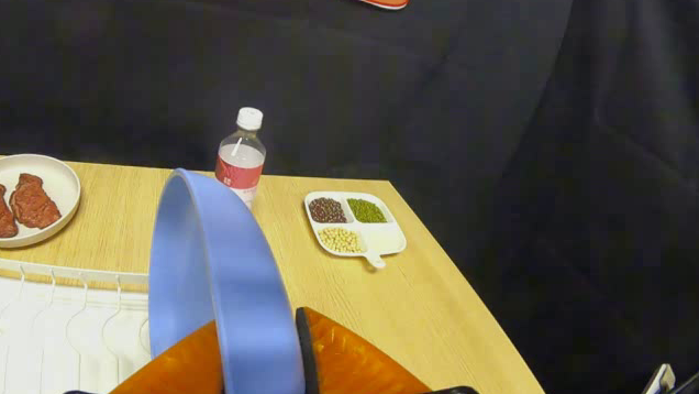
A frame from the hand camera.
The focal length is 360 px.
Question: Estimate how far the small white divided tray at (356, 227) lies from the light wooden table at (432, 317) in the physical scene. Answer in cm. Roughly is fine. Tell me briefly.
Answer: I get 19 cm.

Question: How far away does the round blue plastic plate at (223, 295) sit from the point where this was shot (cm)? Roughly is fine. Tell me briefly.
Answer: The camera is 10 cm from the round blue plastic plate at (223, 295).

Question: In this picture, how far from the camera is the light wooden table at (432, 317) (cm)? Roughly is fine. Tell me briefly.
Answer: Looks like 45 cm.

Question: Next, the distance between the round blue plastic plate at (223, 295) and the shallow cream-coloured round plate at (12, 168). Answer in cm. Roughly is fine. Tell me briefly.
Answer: 52 cm

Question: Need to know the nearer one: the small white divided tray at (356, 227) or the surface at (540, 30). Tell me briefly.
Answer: The small white divided tray at (356, 227) is nearer.

